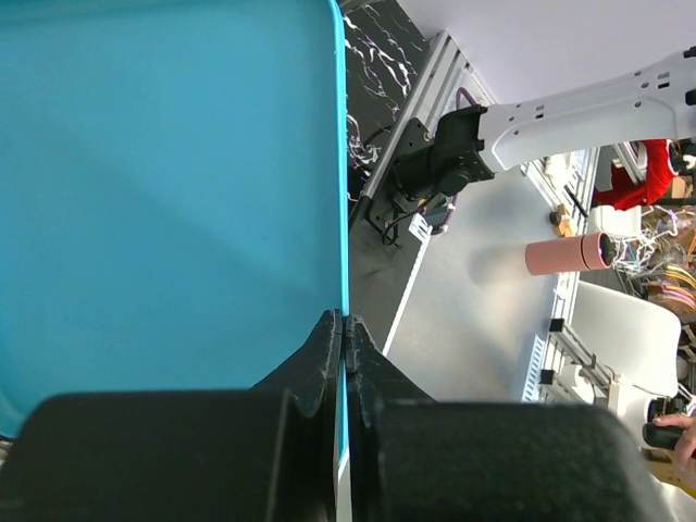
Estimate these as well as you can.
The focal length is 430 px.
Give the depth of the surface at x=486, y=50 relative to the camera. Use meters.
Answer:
0.734 m
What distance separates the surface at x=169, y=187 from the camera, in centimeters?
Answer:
15.9 cm
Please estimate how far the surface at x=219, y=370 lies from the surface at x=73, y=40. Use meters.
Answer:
0.134 m
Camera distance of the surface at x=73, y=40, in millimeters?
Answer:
152 mm
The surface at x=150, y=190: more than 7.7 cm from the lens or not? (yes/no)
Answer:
yes
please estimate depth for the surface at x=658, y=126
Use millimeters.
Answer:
382 mm
